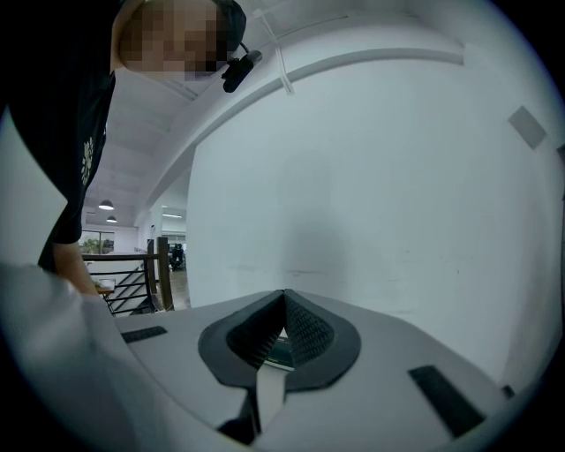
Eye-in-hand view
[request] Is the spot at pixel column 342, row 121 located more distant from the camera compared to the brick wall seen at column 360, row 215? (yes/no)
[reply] This image doesn't seem to have a brick wall in it.
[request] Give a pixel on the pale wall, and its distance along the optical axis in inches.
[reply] column 380, row 177, 15.0 inches
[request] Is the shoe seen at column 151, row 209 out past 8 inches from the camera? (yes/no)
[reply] I don't see the shoe anywhere in the frame.
